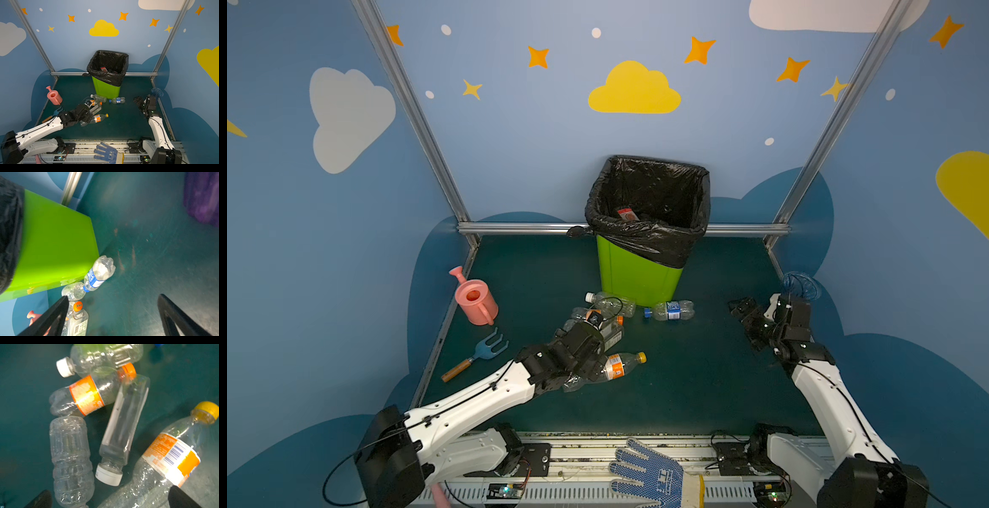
> distance camera the yellow-capped bottle at [169, 456]
A rough figure will do.
approx. 6 inches
> Tell me whether the jaws would still fall short of the ribbed bottle at [70, 460] once pushed 5.1 inches along their axis. Answer yes or no.
no
> Is the ribbed bottle at [70, 460] on the gripper's right or left side?
left
> In this wrist-cam shot, is the yellow-capped bottle at [169, 456] right of the fingers? Answer yes or no.
yes
